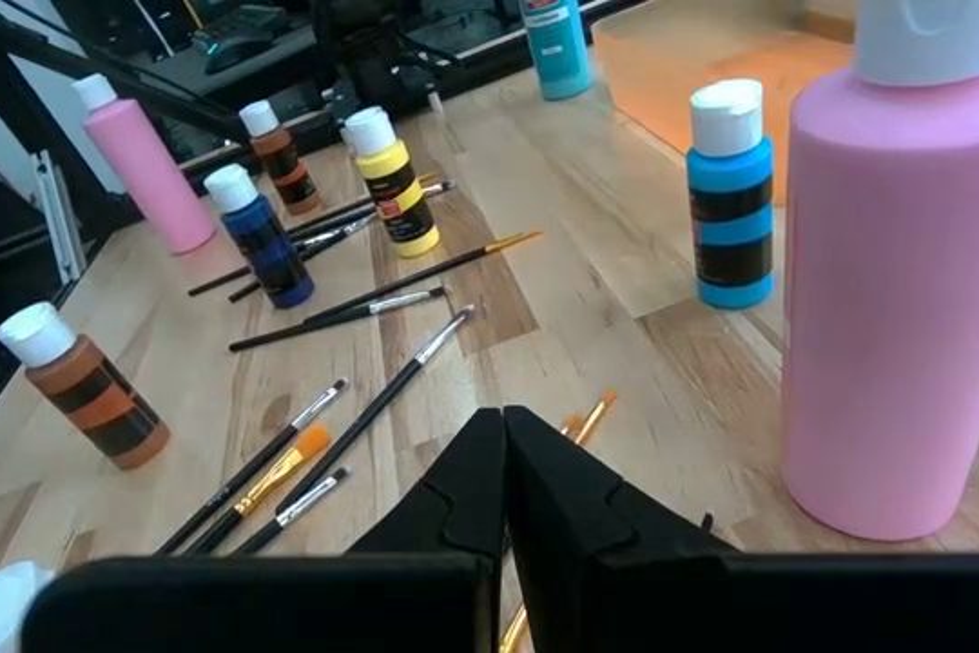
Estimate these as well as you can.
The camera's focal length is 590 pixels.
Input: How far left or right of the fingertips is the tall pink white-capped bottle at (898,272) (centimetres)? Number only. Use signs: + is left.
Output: -8.7
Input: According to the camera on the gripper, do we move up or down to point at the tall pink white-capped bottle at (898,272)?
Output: up
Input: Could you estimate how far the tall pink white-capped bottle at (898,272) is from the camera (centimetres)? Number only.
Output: 12.8
